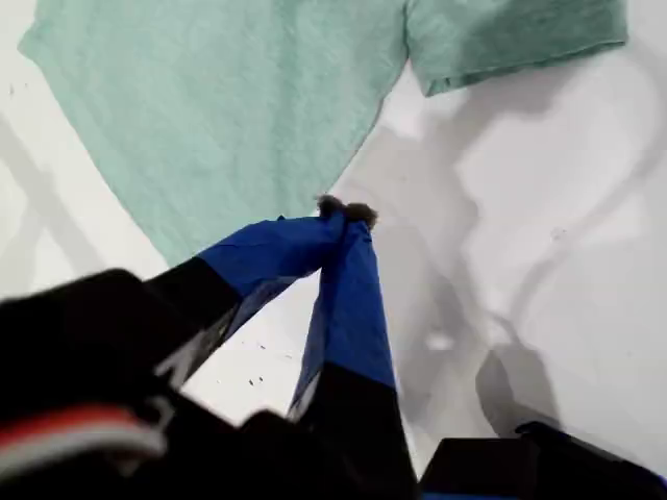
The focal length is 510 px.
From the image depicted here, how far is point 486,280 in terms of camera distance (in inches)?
10.70

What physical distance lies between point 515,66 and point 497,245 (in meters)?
0.09

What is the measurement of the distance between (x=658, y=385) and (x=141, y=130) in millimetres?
338

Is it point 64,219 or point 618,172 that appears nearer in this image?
point 618,172

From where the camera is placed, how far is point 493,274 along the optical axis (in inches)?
10.58

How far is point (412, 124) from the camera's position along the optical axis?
277 mm

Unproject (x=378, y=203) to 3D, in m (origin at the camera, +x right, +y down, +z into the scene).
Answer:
(0.028, -0.027, 0.293)

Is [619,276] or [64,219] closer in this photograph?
[619,276]

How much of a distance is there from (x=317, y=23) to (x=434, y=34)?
7.2cm

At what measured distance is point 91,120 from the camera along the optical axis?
0.38m

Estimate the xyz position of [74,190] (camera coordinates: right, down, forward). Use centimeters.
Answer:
(-19.4, -4.6, 39.1)

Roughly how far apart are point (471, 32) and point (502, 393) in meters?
0.19

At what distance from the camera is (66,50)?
14.98 inches

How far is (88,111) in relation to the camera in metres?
0.38

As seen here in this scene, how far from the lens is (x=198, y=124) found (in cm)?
33.7

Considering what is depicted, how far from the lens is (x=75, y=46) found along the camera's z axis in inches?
14.77

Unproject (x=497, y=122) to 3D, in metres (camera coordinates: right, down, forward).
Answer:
(0.082, -0.063, 0.251)

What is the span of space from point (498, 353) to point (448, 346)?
27 mm

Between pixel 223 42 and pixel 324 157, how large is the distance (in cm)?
9.9

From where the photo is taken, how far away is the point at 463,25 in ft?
0.81
